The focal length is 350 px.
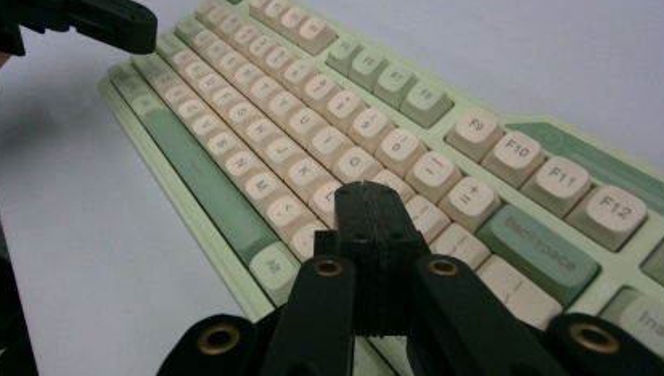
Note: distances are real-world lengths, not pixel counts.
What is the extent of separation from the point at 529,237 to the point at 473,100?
0.241ft

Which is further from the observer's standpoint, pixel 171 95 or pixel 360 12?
pixel 360 12

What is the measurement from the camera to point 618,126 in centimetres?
17.7

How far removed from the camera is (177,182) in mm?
182

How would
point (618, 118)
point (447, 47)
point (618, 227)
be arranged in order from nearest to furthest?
point (618, 227) → point (618, 118) → point (447, 47)

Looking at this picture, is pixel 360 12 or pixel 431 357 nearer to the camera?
pixel 431 357

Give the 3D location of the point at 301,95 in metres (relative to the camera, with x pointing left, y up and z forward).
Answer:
(0.017, 0.050, 0.189)

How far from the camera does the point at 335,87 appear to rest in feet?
0.593

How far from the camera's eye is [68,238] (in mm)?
205

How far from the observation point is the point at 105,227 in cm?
20.5

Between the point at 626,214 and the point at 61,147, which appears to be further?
the point at 61,147

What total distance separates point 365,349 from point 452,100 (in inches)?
4.66

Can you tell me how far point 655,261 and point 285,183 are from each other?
0.143m

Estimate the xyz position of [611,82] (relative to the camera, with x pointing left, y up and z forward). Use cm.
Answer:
(-15.5, 5.8, 19.2)

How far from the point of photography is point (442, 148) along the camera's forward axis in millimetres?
156

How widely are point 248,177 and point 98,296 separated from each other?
0.104 metres

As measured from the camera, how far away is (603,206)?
0.120m

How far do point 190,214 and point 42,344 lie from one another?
9.9 centimetres

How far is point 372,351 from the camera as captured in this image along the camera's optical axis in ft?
0.394

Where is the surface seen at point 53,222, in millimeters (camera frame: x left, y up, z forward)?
(172, -21, 214)

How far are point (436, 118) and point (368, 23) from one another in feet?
0.442

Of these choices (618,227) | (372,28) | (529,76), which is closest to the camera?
(618,227)

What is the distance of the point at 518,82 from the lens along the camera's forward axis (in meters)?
0.204
